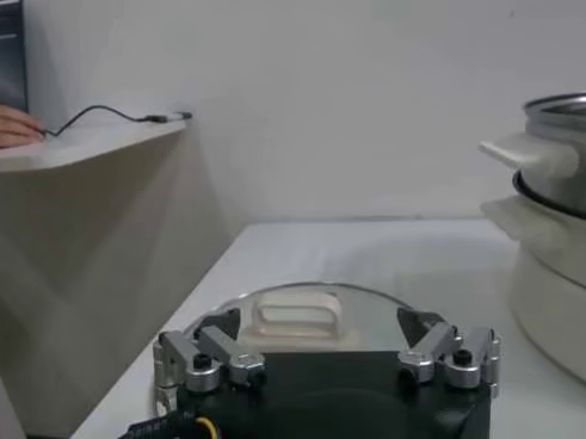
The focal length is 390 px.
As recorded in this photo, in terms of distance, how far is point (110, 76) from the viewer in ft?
2.430

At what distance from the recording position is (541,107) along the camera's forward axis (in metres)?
0.396

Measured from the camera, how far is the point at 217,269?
0.608 metres

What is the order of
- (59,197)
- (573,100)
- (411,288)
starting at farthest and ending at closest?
(59,197) > (411,288) > (573,100)

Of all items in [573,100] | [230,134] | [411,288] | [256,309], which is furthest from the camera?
[230,134]

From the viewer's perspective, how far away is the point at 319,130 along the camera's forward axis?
698 mm

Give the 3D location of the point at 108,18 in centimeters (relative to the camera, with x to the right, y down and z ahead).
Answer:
(-33.2, -36.0, 70.6)

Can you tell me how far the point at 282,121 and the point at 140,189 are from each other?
32.8 centimetres

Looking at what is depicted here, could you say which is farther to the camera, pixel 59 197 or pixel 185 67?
pixel 59 197

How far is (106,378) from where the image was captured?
100.2cm

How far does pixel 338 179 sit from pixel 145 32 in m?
0.433

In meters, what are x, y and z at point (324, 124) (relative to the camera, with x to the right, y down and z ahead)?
(0.055, -0.167, 0.693)

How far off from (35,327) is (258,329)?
88.3 cm

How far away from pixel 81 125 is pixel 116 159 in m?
0.085

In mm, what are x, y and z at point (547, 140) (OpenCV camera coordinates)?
(202, -63, 307)

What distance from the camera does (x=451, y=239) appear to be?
0.622 meters

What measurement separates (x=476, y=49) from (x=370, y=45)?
16.4cm

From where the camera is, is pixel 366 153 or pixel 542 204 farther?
pixel 366 153

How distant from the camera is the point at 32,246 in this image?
2.959 ft

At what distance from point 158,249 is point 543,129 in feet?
2.415

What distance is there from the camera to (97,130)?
0.667m

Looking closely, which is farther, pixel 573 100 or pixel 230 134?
pixel 230 134

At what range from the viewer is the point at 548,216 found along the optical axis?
1.019ft
